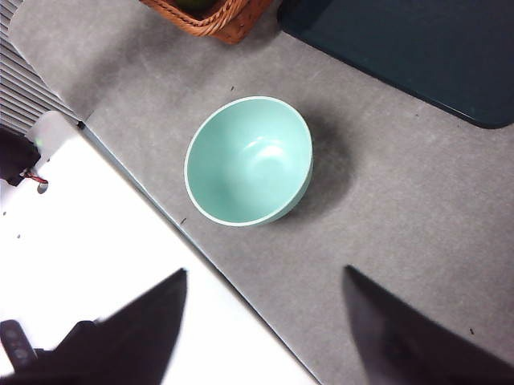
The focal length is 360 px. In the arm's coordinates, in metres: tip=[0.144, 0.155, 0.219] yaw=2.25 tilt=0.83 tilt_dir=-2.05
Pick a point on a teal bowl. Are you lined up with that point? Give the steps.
Teal bowl: pixel (249, 164)
Going straight down, the gripper lands at: (361, 311)
Gap right in the image ≈ -0.098 m
Gap up in the image ≈ 0.143 m
Image right, in the arm's axes = (cos(yaw), sin(yaw)) = (cos(2.25), sin(2.25)) = (-0.628, 0.778)
Image up, in the arm's axes = (-sin(yaw), cos(yaw)) = (-0.778, -0.628)
Move = gap right · image right + gap up · image up = -0.098 · (-0.628, 0.778) + 0.143 · (-0.778, -0.628) = (-0.050, -0.166) m
Target = tip + move = (0.144, 0.155) + (-0.050, -0.166) = (0.094, -0.011) m
Distance to move = √((-0.050)² + (-0.166)²) = 0.173 m
Lined up (within 0.02 m)? 0.173 ≥ 0.02, so no
